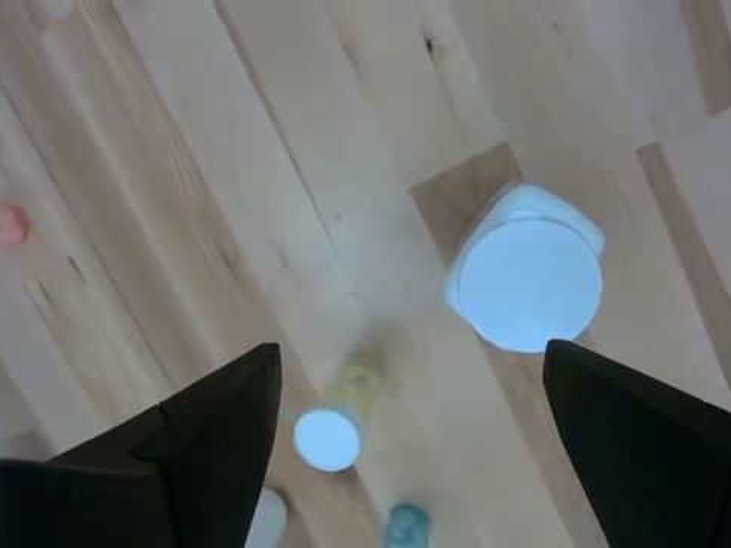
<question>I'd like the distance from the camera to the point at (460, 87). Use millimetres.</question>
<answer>207</answer>
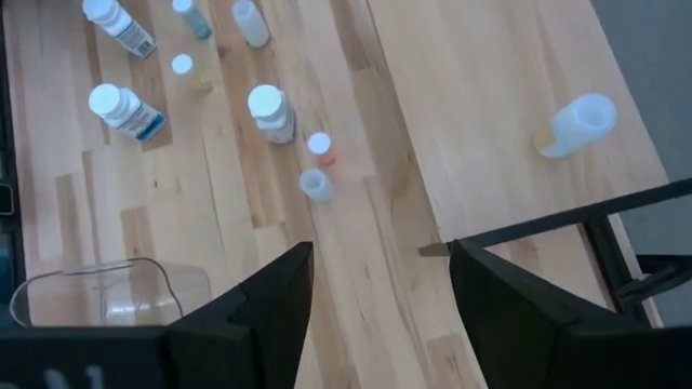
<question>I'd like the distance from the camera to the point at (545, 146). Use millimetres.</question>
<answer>292</answer>
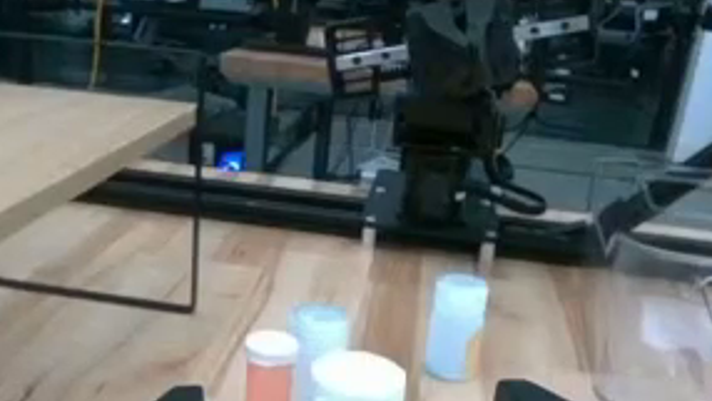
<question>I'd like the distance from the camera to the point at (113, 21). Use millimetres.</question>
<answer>3420</answer>
